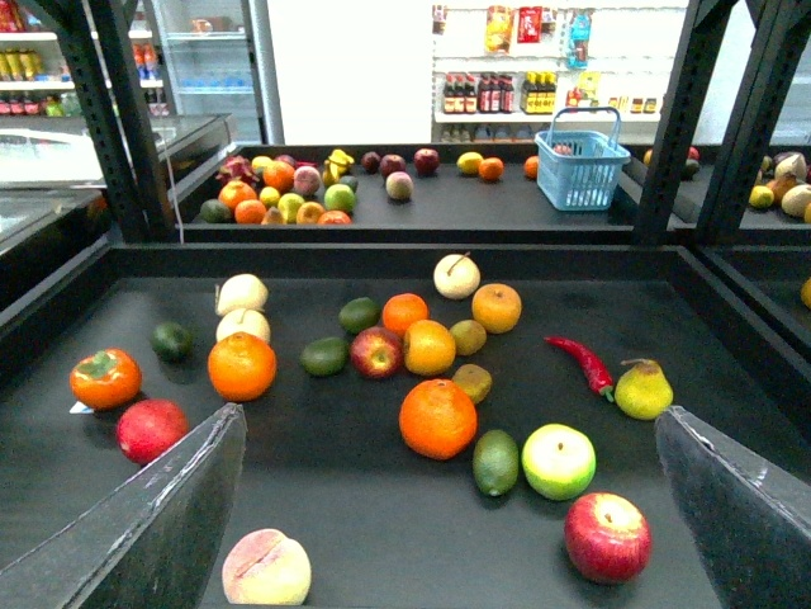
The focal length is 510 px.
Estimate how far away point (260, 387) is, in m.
0.726
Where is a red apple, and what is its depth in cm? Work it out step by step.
Pixel: (606, 533)
Opposite edges: (607, 492), (607, 582)
Size in the image = 582 − 492 = 90 px
True size ≈ 8.4 cm
Distance from the camera = focal length × true size / size in the image = 510 × 8.4 / 90 = 47.6 cm
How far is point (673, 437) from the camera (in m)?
0.096
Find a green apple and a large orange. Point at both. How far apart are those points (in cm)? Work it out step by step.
Green apple: pixel (559, 459), depth ≈ 58.0 cm
Large orange: pixel (437, 412), depth ≈ 61.7 cm
Offset in the image plane ≈ 14.6 cm
Depth offset = 61.7 − 58.0 = 3.7 cm
Distance = √(offset in the image plane² + depth offset²) = √(14.6² + 3.7²) = 15.1 cm
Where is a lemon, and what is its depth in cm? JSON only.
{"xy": [469, 164], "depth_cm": 172.9}
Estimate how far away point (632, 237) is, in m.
1.109
